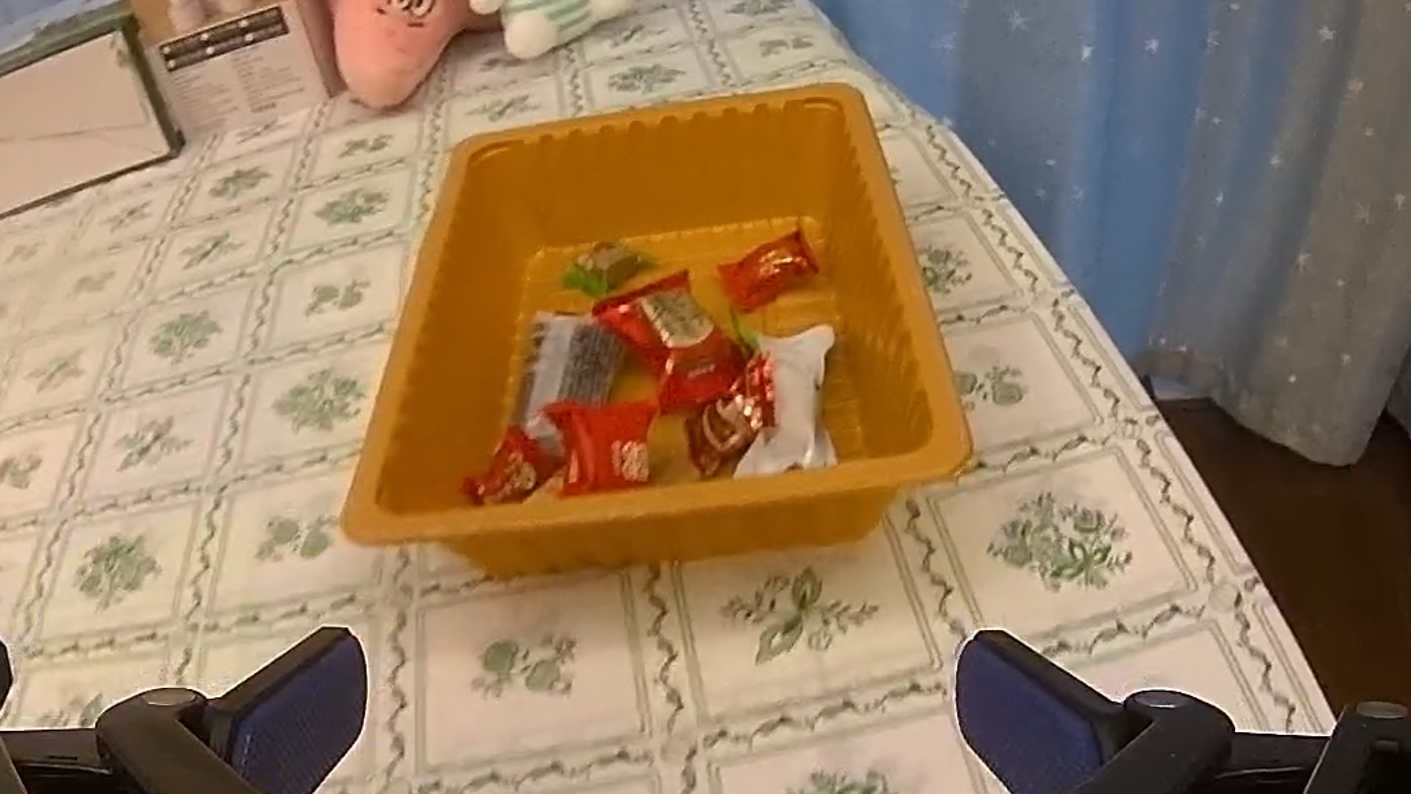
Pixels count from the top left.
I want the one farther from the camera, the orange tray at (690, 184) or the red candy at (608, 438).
The orange tray
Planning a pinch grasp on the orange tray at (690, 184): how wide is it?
21.6 centimeters
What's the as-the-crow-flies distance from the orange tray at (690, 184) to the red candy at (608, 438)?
19.4 centimeters
